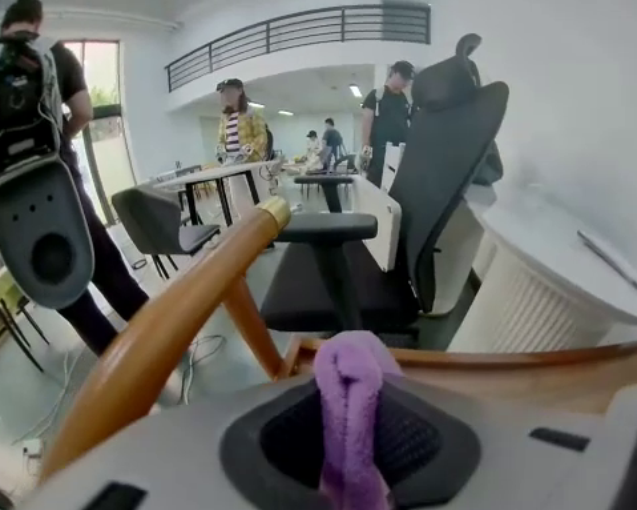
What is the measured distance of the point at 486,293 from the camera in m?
0.330

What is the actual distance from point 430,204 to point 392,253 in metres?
0.233

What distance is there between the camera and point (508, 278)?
26.4 cm

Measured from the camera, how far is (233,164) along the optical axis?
1.587 metres

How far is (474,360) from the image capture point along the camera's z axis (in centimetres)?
13.3

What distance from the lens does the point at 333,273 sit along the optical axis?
37.5cm

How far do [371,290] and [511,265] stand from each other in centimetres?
39.1

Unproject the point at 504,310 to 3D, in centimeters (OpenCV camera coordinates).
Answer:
(33.7, 9.6, 26.6)

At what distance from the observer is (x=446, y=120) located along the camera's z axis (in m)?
0.407

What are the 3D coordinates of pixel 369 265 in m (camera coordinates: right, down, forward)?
(0.184, 0.038, 0.715)

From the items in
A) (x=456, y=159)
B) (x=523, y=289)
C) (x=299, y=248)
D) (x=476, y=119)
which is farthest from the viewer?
(x=299, y=248)

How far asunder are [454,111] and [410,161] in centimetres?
25.1

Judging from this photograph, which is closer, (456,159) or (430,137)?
(456,159)

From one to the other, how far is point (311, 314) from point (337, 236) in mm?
297

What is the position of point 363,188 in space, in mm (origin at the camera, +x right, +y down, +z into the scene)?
(166, -253, 730)

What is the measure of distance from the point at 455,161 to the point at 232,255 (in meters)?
0.462

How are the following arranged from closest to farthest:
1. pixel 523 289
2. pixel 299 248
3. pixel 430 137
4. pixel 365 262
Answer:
pixel 523 289 → pixel 430 137 → pixel 365 262 → pixel 299 248

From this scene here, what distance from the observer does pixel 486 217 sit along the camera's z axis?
0.828 feet

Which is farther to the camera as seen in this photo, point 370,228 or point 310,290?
point 310,290

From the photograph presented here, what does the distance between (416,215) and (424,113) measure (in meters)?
0.373

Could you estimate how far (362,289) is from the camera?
1.980 feet

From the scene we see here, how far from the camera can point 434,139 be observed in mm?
465
